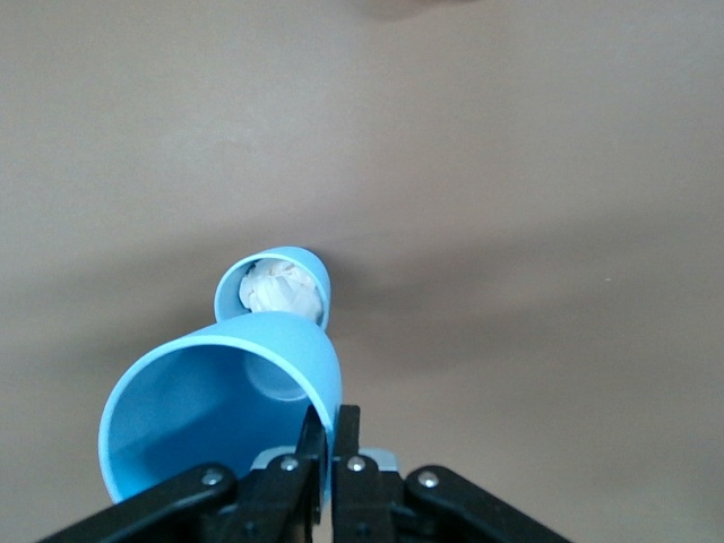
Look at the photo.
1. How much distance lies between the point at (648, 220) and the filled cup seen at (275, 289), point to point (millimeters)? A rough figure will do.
333
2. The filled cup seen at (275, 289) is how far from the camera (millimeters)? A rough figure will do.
340
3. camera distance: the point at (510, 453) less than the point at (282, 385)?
no
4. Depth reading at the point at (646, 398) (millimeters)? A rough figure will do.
425
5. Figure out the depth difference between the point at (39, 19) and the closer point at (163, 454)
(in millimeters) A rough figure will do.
195
